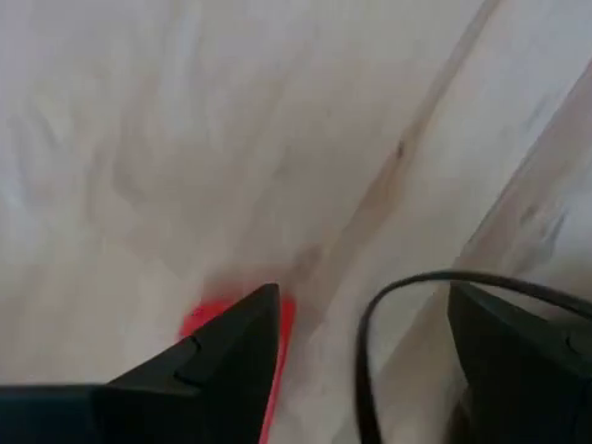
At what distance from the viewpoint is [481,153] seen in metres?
0.15

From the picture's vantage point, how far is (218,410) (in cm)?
6.4

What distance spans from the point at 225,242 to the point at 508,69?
128mm

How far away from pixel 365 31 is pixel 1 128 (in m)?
0.14

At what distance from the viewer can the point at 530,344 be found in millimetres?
67

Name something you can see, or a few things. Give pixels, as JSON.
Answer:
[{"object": "black cable", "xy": [364, 350]}, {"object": "red brick", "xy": [206, 316]}]

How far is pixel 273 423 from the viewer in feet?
0.62

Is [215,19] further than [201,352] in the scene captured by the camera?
Yes

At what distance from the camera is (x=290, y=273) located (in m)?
0.17

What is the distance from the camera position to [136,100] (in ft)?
0.49

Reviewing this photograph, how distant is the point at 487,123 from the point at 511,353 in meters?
0.11

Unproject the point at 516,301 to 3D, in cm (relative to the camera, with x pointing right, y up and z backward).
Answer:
(9.9, -3.6, -17.2)

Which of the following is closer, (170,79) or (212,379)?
(212,379)

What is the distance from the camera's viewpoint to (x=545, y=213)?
0.528ft

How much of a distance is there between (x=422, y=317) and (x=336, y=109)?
0.10 meters

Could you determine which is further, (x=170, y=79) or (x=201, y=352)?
(x=170, y=79)

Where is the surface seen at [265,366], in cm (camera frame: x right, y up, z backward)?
(-0.7, -3.2, -8.9)

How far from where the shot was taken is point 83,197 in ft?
0.52
